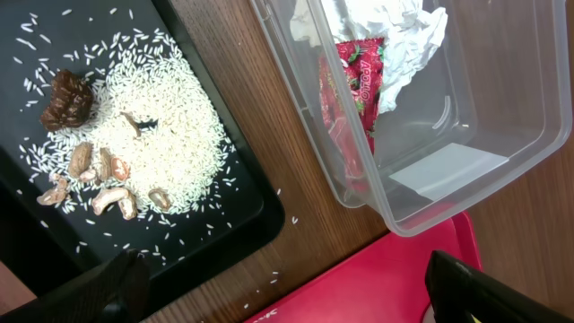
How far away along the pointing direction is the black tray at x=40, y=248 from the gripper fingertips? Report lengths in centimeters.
10.3

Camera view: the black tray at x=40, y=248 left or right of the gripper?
left

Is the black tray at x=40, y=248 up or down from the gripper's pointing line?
down

